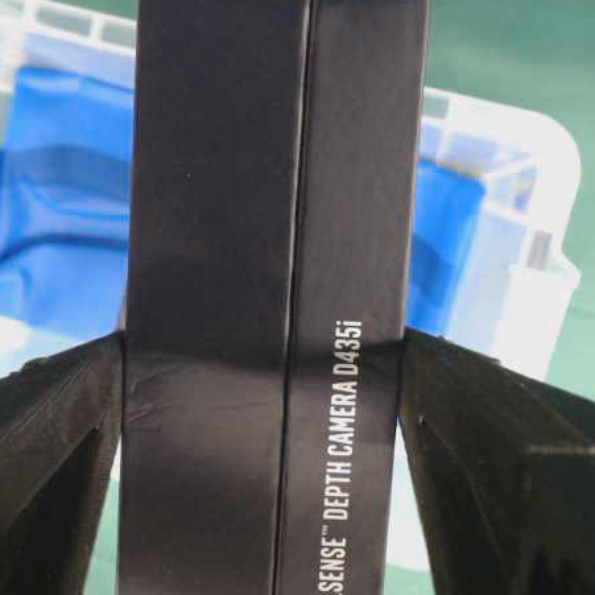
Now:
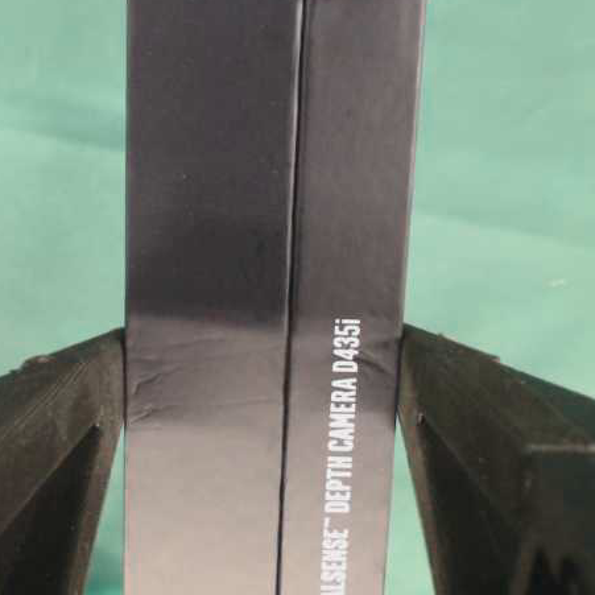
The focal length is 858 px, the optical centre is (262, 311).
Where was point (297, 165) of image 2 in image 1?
moved
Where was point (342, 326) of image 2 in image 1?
moved
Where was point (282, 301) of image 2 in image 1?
moved
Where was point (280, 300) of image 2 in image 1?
moved
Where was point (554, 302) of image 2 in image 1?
out of view
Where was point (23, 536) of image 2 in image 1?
on the gripper
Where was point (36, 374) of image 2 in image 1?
on the gripper
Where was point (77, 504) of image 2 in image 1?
on the gripper
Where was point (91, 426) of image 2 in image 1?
on the gripper
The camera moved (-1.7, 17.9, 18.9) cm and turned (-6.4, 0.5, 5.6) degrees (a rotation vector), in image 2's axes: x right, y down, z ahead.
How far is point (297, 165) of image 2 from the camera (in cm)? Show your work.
Match in image 1: it moved, so can't triangulate
Estimated depth ≈ 13.9 cm
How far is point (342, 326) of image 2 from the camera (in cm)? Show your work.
Match in image 1: it moved, so can't triangulate
Estimated depth ≈ 14.5 cm
